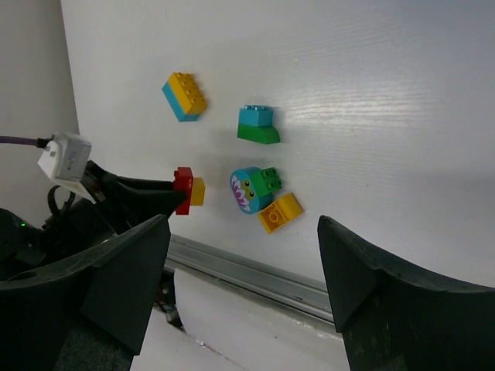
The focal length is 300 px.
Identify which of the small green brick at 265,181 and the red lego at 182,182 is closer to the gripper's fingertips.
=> the small green brick
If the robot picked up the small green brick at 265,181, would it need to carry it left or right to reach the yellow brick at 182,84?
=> left
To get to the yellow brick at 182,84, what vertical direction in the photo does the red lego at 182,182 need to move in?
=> up
